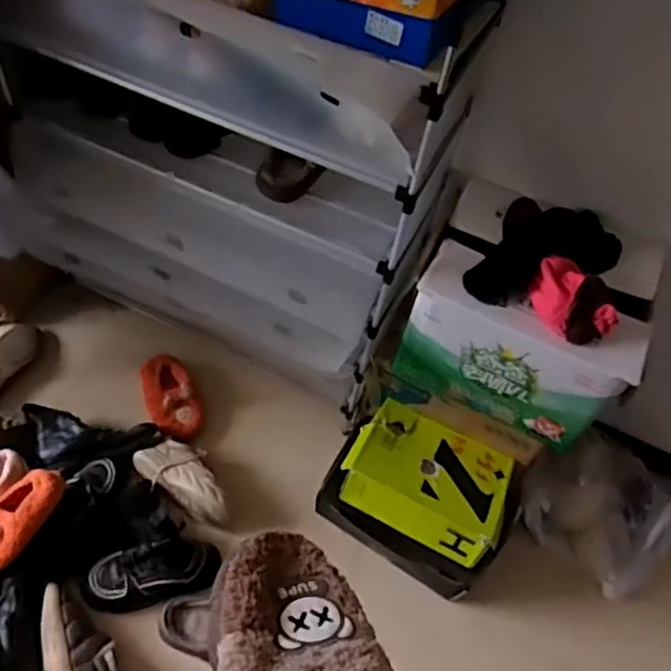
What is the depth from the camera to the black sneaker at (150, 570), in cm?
133.4
